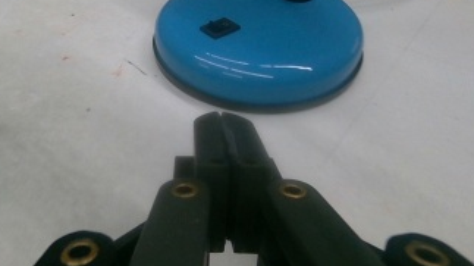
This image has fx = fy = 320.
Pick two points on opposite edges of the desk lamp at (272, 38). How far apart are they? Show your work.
True span ≈ 13.1 cm
Edges: (165, 71), (354, 13)
Span in pixels = sqrt((354 - 165)^2 + (71 - 13)^2) = 198 px
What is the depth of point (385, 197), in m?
0.14
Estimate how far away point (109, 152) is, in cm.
16.6
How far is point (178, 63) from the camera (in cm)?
19.2
